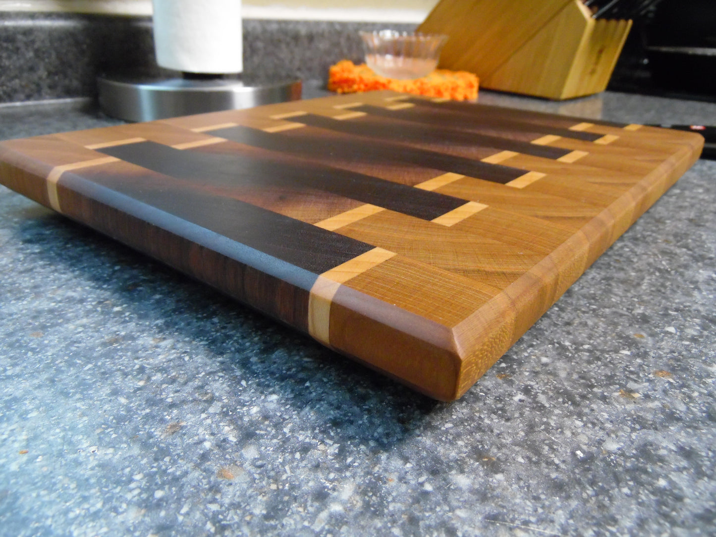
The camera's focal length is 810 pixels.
The small glass dish has a depth from the camera of 794 mm.
As far as I can tell, the paper towel holder seen at (188, 94) is 607 mm from the camera.
Going straight from the dark walnut wood strip seen at (281, 176) to the small glass dish seen at (402, 53) covers 411 mm.
